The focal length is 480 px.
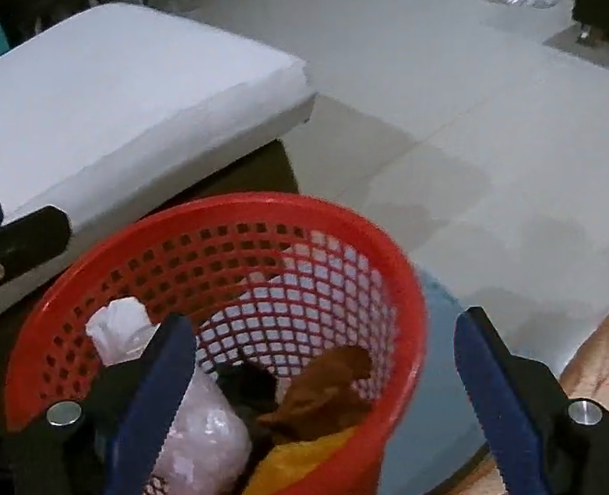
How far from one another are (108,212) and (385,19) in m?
1.498

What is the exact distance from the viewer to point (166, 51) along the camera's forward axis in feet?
1.940

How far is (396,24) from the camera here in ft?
5.132

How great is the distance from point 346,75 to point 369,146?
0.394 m

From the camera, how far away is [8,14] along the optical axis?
1808mm

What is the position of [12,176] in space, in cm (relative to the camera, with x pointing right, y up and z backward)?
(-32.4, 7.1, -45.7)

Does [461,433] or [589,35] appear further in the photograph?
[589,35]

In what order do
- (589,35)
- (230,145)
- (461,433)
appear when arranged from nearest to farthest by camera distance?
(461,433)
(230,145)
(589,35)

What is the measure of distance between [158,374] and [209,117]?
1.396ft

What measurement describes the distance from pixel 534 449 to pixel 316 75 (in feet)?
4.784

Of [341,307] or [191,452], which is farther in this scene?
[341,307]

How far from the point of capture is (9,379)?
207mm

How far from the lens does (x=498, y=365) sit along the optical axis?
0.091 m

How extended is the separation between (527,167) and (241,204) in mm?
813

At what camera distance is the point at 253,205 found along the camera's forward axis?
29.3 cm

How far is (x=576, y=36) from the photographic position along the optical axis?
4.099 ft

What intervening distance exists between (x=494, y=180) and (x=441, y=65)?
53.2cm

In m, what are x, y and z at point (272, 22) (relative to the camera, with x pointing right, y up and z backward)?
(-0.140, 0.941, -1.862)

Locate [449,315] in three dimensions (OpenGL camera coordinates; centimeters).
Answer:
(12.3, -6.0, -39.7)

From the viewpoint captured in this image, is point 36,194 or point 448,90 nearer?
point 36,194

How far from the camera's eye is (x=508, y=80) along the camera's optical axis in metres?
1.155

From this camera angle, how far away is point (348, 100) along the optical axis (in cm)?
126.4

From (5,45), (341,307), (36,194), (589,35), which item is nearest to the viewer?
(341,307)
